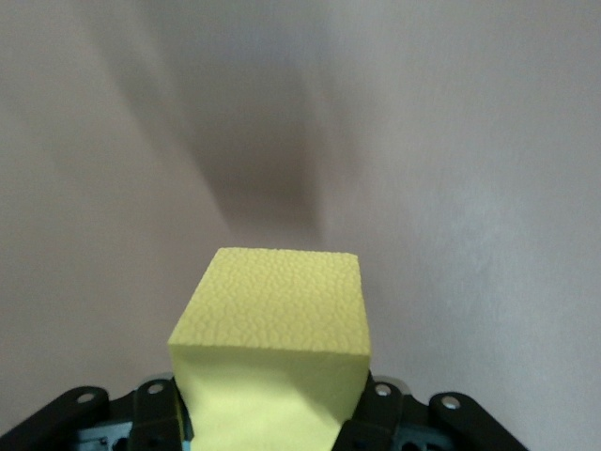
Point column 141, row 256 has a depth from the camera of 10.8 inches.
A straight line from point column 53, row 160 to the yellow block at pixel column 272, row 353 would be 9.5 inches long.
The yellow block at pixel column 272, row 353 appears at a camera distance of 4.1 inches.
From the look of it, point column 524, row 436 is 10.9 inches from the camera.
In this image, the depth of point column 169, row 116 is roughly 8.9 inches.
